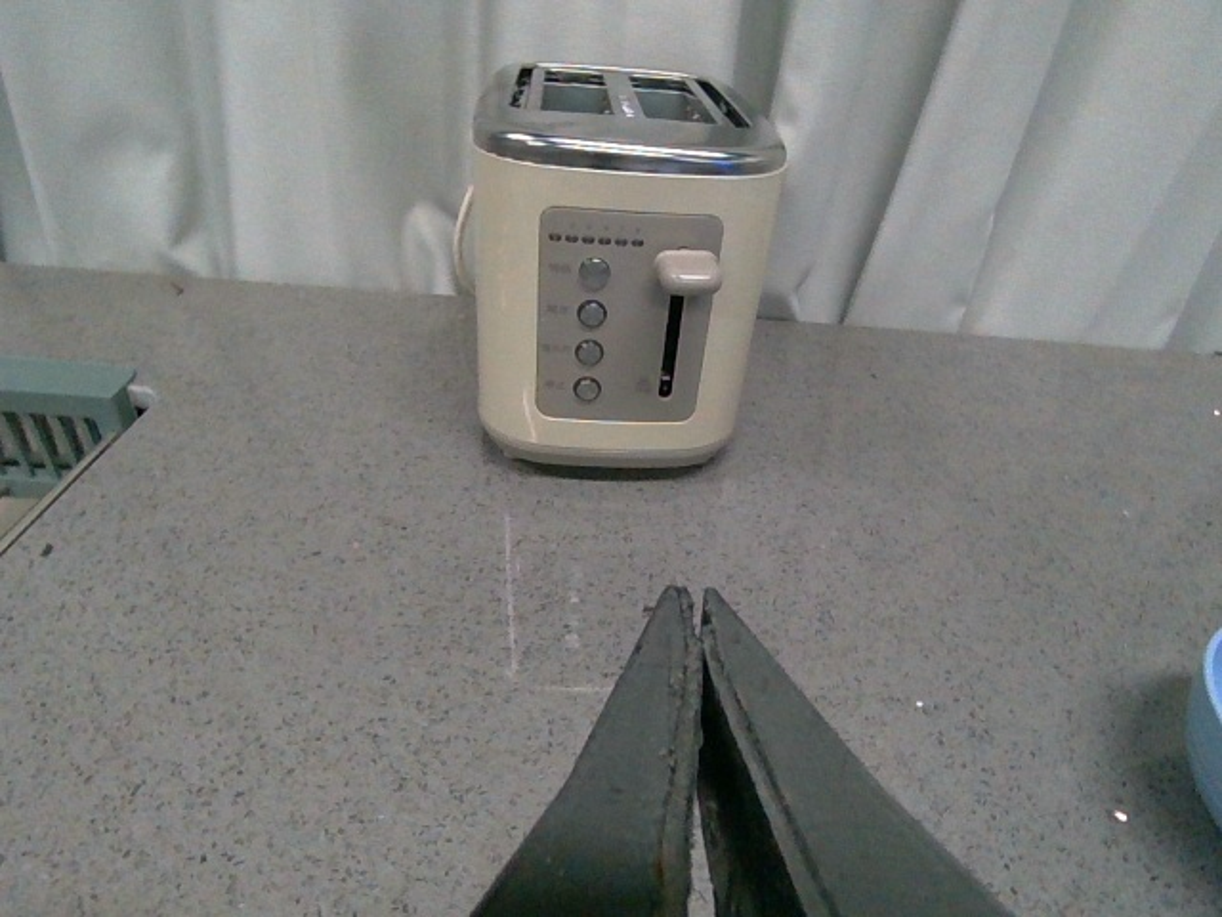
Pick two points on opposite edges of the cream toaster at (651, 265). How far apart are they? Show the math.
Real span ~ 14.4 cm
Endpoints: (477, 262), (765, 268)
Span in the image = sqrt((765 - 477)**2 + (268 - 262)**2) = 288 px
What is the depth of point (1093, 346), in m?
0.682
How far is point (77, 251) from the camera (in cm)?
64.2
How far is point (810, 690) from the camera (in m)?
0.331
